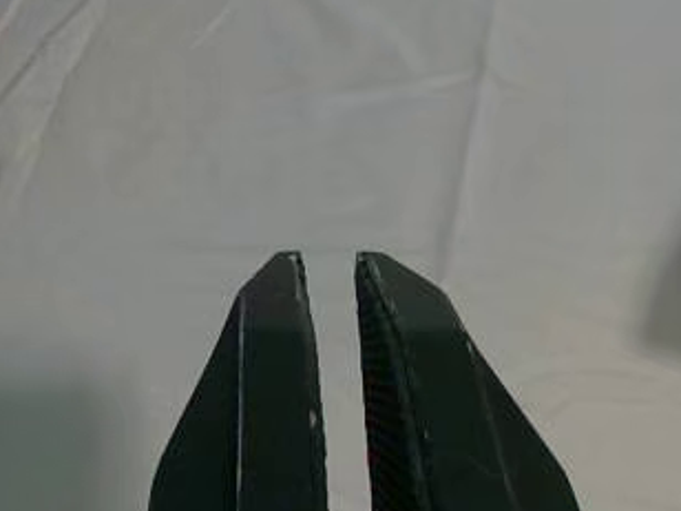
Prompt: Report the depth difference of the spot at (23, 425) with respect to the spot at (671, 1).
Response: -4.4 in

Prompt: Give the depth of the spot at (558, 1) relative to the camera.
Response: 19.9 in

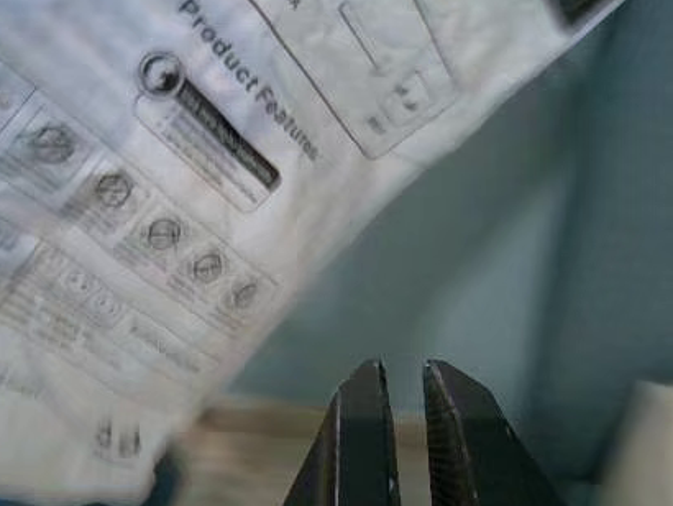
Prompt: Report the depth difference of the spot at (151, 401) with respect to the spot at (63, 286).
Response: 1.7 in

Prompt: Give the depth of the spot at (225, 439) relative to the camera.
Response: 36.4 in

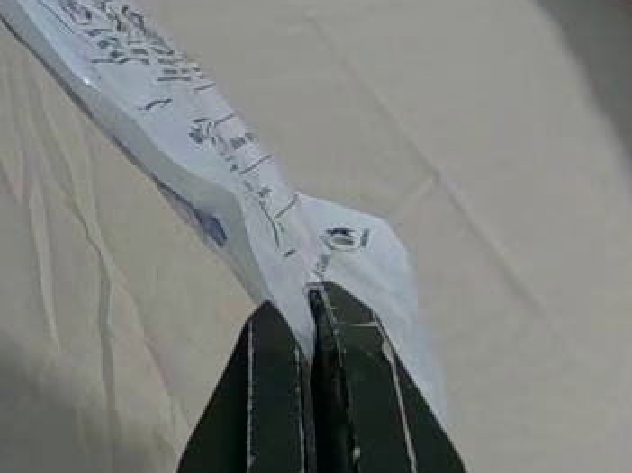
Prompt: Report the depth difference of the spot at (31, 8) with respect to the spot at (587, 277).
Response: -14.8 in

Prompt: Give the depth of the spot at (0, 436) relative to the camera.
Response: 17.6 in

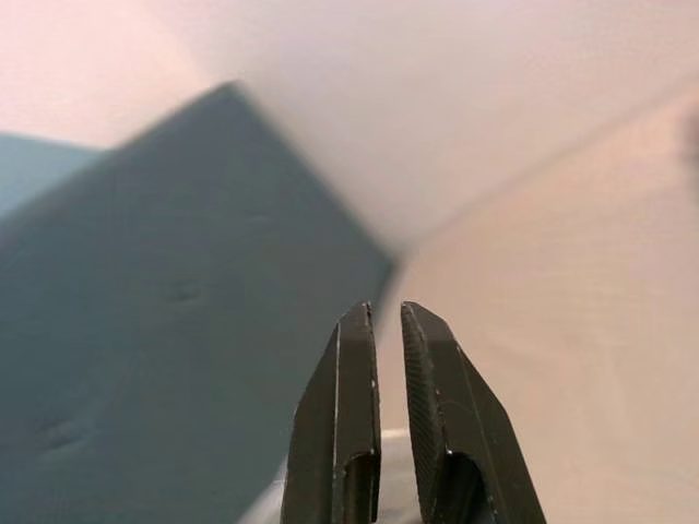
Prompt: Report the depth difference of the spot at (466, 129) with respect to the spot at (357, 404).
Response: 29.6 in

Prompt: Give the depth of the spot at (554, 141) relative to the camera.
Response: 31.6 in

